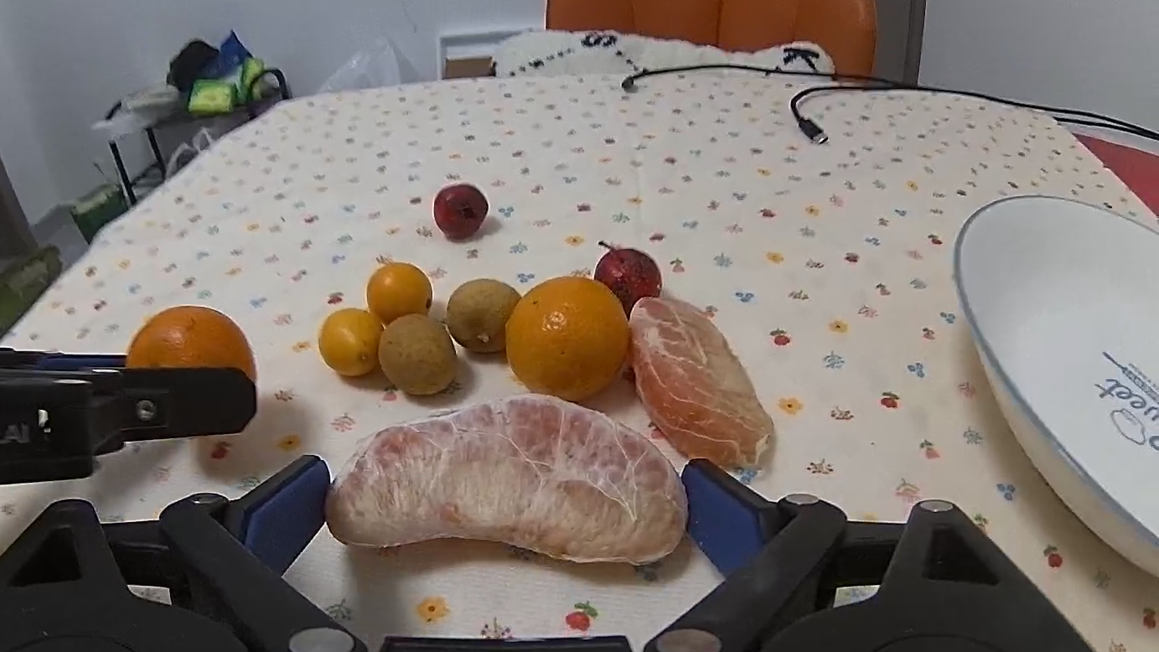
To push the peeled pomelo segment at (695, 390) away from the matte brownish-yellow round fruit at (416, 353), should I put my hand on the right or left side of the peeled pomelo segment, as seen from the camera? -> left
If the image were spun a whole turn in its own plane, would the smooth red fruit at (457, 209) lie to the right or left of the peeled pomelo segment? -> left
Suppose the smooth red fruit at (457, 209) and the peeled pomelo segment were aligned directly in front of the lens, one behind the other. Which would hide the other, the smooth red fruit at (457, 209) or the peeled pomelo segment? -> the peeled pomelo segment
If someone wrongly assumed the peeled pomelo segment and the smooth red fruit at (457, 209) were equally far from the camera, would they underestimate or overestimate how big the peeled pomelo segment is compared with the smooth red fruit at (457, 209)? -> overestimate
